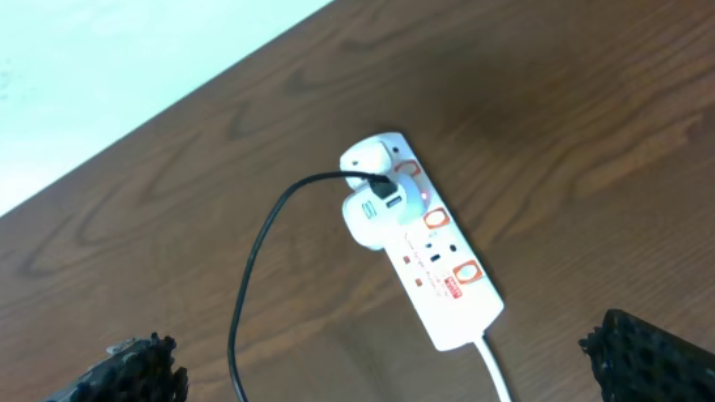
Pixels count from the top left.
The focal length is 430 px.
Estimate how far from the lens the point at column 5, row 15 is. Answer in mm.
Somewhere near 395 mm.

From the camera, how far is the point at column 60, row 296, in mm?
It's roughly 517 mm from the lens.

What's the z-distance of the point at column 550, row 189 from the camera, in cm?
Looks like 37.0 cm.

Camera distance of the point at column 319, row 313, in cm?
Looks like 40.5 cm.

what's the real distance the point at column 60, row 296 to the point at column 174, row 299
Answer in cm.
Looks like 17.0 cm.

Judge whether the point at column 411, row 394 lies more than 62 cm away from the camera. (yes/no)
No.

